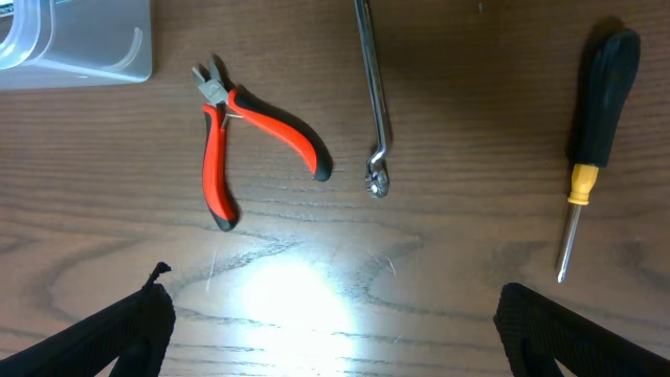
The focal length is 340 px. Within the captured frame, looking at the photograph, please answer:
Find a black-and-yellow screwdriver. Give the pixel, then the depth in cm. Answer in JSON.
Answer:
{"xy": [592, 136], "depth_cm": 19.4}

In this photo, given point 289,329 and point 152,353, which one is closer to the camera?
point 152,353

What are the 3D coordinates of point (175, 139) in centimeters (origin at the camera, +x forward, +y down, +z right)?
(22.8, -3.2, -10.6)

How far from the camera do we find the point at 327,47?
21.3cm

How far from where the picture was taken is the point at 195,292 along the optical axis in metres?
0.24

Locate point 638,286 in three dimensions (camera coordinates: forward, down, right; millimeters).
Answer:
(213, 63, 194)

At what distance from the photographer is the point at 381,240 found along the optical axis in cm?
22.4

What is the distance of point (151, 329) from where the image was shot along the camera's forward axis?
0.278ft

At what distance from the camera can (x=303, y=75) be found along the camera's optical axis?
0.22m

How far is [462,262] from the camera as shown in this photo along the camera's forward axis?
0.22 m

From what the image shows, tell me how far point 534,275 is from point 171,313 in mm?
216

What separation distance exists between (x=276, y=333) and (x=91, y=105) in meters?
0.20

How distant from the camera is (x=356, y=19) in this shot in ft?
0.69

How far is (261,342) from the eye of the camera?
0.24 meters

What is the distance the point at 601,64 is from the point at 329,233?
18.6 cm

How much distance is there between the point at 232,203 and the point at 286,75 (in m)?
0.09

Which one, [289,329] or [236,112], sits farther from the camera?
[289,329]

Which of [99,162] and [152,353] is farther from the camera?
[99,162]
